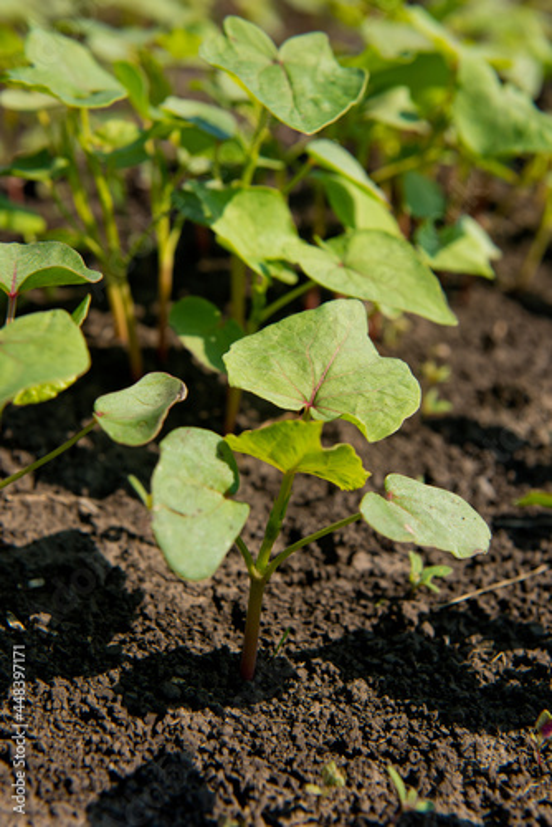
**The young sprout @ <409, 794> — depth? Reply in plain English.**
In camera coordinates, the young sprout @ <409, 794> has a depth of 28.8 centimeters.

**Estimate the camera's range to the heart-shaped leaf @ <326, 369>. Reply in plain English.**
Measured from the camera, the heart-shaped leaf @ <326, 369> is 30.1 centimeters away.

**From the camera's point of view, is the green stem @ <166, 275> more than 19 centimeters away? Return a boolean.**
true

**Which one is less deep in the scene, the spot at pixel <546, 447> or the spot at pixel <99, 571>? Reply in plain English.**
In this photo, of the spot at pixel <546, 447> and the spot at pixel <99, 571>, the one closer to the camera is the spot at pixel <99, 571>.

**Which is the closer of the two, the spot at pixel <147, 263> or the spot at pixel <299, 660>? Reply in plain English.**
In this photo, of the spot at pixel <147, 263> and the spot at pixel <299, 660>, the one closer to the camera is the spot at pixel <299, 660>.

